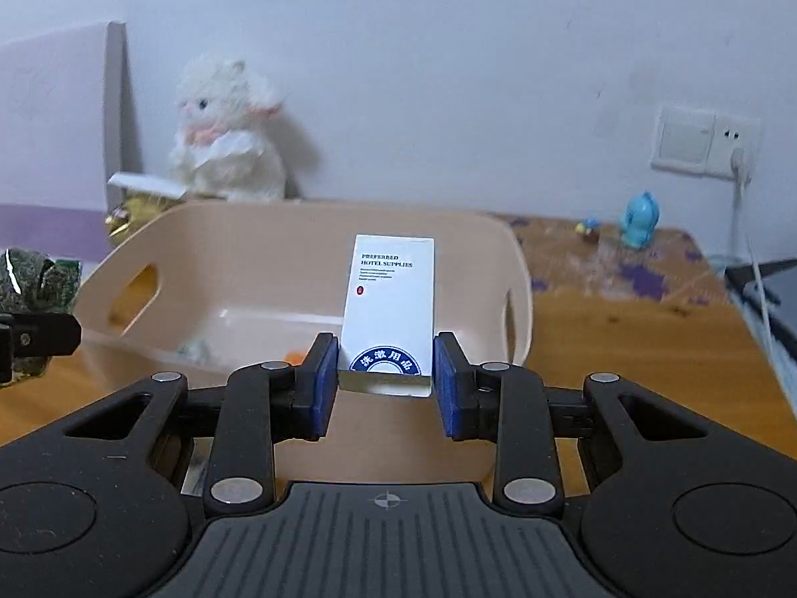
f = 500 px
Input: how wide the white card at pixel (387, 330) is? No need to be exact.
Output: Maybe 27 millimeters.
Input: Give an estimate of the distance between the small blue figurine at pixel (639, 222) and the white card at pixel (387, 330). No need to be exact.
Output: About 534 millimeters apart.
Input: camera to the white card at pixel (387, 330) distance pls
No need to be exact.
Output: About 147 millimeters from the camera.
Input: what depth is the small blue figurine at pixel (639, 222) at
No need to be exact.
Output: The camera is 574 millimeters from the small blue figurine at pixel (639, 222).
